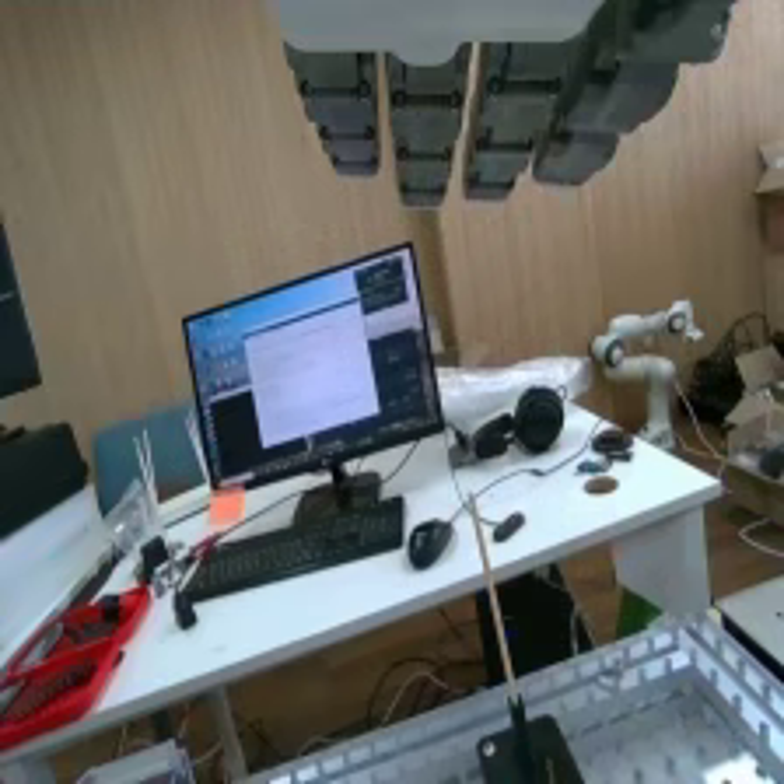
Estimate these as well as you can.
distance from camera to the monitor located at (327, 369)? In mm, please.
1073 mm
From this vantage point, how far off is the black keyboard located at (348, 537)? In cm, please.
92.4 cm
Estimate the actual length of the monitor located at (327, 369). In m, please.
0.528 m
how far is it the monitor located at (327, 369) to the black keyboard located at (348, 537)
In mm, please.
296 mm
